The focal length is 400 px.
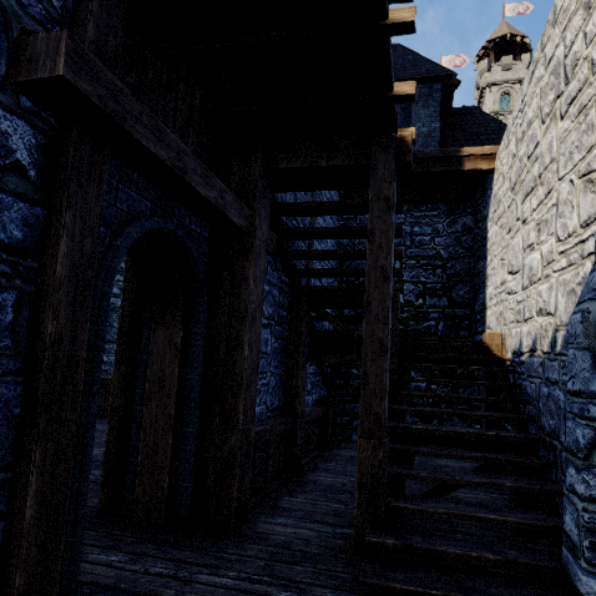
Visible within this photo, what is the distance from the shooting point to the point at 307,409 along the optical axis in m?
6.96

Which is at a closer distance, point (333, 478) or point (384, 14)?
point (384, 14)

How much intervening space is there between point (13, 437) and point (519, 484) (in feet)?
12.9

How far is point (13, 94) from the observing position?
88.6 inches

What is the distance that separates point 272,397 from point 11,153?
13.7 ft

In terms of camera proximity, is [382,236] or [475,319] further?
[475,319]

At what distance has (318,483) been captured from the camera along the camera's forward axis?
554 centimetres

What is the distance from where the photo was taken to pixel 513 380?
5544mm

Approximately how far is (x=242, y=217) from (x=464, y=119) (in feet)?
46.7

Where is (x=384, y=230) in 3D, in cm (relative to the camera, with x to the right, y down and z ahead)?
(87, -65, 391)

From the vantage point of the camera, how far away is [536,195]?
487 centimetres

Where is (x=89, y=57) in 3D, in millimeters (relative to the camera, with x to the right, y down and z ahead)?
(-1072, -1240, 2283)

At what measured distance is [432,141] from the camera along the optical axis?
554 inches

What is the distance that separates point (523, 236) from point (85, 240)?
209 inches

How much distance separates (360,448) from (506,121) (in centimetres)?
6270

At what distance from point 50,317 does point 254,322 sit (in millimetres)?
2209

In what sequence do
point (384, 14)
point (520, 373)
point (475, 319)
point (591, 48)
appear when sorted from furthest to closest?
point (475, 319) → point (520, 373) → point (591, 48) → point (384, 14)

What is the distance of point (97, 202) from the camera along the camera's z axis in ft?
8.45

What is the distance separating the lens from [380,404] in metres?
3.61

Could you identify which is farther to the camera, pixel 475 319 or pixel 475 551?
pixel 475 319

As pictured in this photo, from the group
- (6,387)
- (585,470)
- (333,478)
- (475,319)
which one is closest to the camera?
(6,387)

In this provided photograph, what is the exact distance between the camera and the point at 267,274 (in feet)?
17.8

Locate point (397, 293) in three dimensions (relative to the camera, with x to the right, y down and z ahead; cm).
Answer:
(148, -5, 575)
